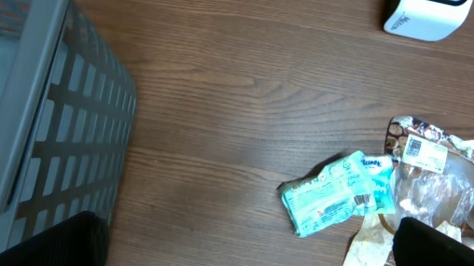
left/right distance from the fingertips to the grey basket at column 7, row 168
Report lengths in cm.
left 11.4

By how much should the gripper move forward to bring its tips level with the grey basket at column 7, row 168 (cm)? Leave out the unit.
4.7

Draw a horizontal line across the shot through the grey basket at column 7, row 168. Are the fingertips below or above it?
below

